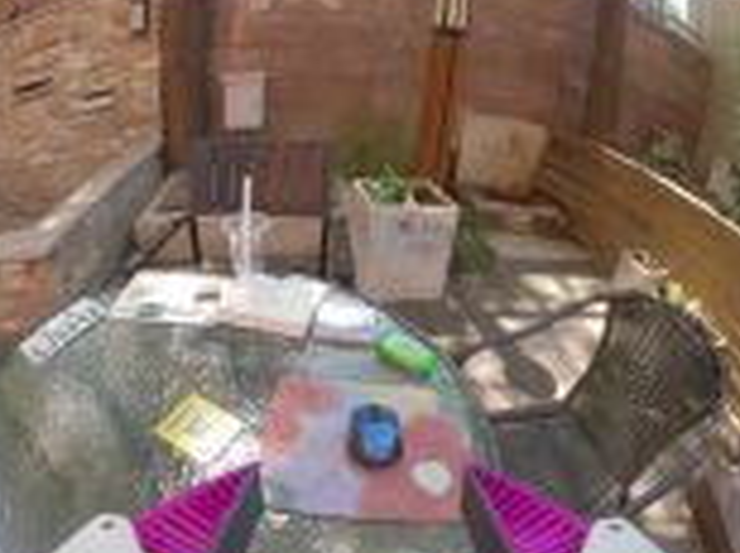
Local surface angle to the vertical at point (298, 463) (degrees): 89
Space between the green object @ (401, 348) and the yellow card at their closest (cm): 23.7
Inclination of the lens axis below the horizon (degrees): 30
